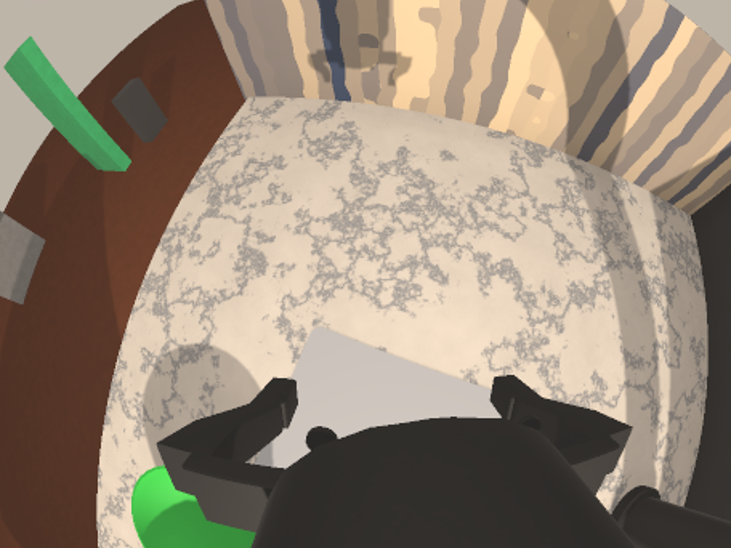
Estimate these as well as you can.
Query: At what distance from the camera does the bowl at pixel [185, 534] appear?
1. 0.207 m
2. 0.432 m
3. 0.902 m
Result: 1
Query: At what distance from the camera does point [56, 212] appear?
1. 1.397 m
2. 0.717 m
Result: 1
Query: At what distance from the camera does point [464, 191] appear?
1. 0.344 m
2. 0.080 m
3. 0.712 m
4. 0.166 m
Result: 1
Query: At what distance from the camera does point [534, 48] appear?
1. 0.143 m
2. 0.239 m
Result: 2
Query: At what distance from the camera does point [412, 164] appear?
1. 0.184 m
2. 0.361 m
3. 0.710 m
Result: 2
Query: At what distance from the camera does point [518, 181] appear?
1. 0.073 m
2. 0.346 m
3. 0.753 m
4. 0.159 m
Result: 2
